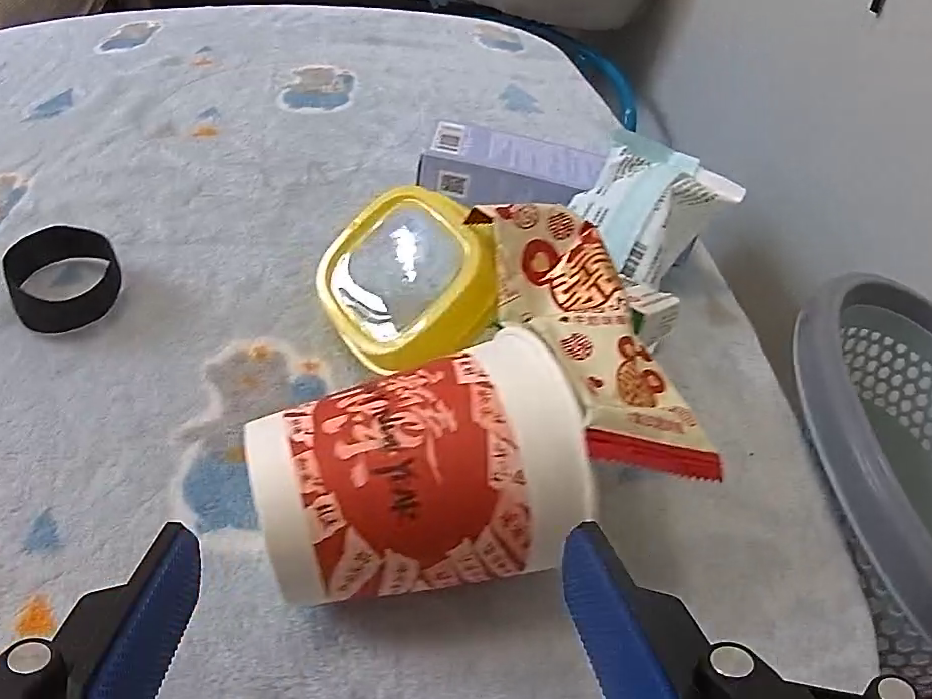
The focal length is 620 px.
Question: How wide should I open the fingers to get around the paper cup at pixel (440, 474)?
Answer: 8 cm

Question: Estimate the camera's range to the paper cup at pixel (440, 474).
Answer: 14 cm

